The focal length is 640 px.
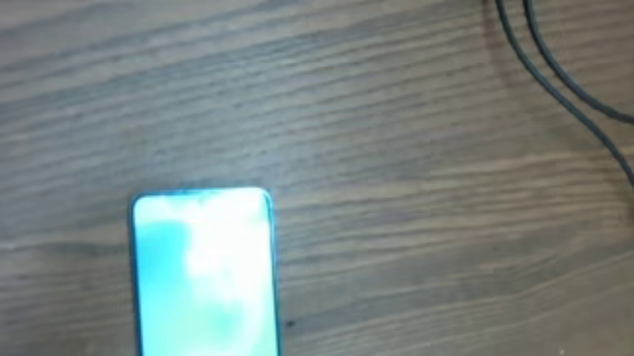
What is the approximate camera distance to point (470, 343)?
0.409 metres

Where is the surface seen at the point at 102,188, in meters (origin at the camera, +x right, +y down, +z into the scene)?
(-0.113, 0.007, 0.369)

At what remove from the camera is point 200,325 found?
36.5cm

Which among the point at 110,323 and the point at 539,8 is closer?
the point at 110,323

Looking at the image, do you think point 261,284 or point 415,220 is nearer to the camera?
point 261,284

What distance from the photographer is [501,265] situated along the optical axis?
0.419 meters

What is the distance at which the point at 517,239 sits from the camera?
0.423m

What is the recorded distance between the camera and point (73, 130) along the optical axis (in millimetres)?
369

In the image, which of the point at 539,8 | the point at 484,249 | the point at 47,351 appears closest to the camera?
the point at 47,351

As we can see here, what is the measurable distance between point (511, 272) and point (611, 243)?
88 millimetres

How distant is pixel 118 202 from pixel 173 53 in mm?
89

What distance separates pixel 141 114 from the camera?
1.239 feet

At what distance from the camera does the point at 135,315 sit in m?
0.365

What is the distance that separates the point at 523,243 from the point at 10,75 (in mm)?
319

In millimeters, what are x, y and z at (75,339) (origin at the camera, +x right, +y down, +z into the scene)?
(-126, 87, 359)

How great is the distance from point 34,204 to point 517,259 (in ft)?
0.959

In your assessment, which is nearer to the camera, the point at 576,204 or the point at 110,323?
the point at 110,323

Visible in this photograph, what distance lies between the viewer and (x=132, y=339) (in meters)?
0.365

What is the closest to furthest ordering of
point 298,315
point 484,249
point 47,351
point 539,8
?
point 47,351 → point 298,315 → point 484,249 → point 539,8

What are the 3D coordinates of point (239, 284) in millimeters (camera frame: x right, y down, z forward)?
(-42, 61, 371)

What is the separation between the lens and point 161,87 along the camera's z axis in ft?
1.252

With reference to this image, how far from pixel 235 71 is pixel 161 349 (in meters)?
0.163

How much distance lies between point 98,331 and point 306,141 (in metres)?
0.156
